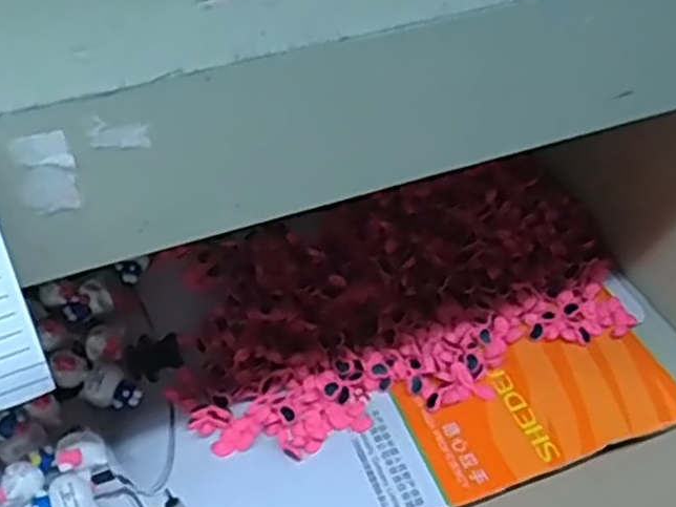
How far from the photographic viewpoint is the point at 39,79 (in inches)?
9.53

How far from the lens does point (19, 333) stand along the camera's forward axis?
0.749ft

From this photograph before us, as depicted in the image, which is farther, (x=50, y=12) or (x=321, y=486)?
(x=321, y=486)

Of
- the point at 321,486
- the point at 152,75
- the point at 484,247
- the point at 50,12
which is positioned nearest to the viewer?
the point at 152,75

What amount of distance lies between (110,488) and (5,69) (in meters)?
0.273

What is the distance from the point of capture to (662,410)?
0.474 m

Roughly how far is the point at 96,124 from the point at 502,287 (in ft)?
1.127

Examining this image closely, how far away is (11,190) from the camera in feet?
0.803

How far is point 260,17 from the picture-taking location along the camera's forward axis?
0.266m

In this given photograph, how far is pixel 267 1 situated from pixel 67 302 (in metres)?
0.313

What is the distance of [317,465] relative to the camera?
1.492 feet

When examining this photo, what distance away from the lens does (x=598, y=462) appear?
458 millimetres

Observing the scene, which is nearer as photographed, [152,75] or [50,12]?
[152,75]

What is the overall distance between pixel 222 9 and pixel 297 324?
0.883 ft

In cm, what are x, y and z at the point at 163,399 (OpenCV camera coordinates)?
(-10.3, 8.6, 49.3)

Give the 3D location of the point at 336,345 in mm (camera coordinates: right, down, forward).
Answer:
(-1, 56, 502)

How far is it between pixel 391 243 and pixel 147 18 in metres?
0.318

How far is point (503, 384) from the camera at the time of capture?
0.492 meters

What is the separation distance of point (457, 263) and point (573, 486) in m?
0.170

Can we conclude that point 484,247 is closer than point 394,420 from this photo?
No

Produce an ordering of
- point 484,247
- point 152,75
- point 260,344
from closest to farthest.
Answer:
point 152,75
point 260,344
point 484,247

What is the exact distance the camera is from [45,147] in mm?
240

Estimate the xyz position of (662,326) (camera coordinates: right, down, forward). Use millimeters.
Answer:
(206, 47, 529)
